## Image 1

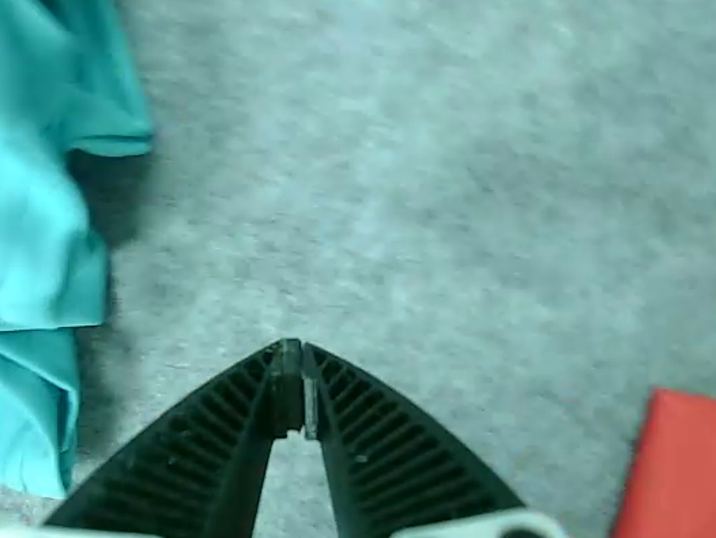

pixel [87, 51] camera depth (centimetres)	16.5
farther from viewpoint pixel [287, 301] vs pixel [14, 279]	pixel [287, 301]
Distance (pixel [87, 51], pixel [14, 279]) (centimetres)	7.0
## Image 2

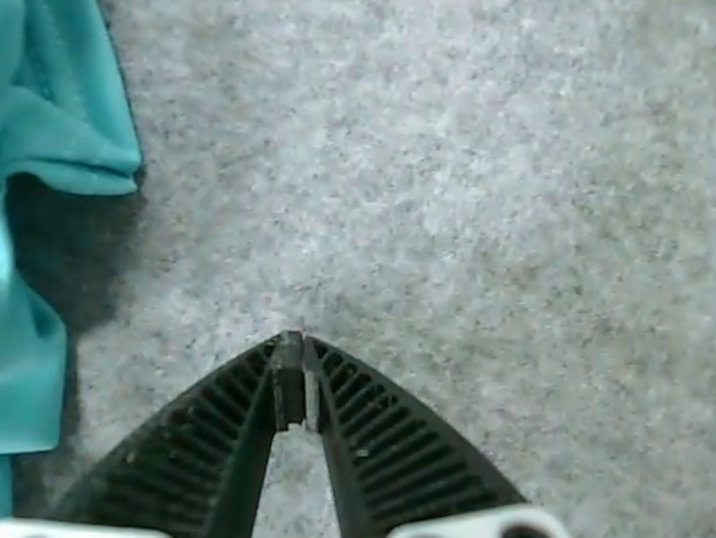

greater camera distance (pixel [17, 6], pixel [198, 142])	pixel [198, 142]
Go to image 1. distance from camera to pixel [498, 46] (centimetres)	17.8
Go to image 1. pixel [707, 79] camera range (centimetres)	18.5
